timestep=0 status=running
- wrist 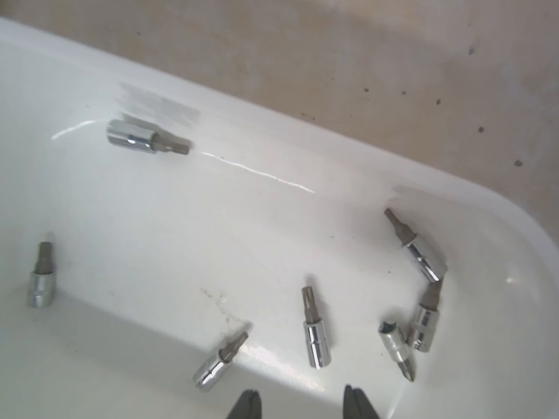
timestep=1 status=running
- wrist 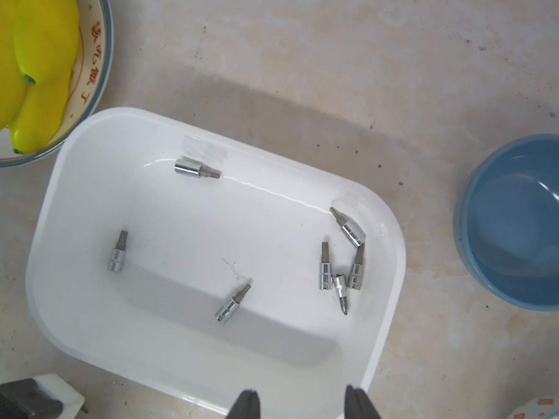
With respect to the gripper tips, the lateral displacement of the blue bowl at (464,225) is 11.3 cm right.
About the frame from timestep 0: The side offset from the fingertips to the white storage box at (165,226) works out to 7.5 cm left.
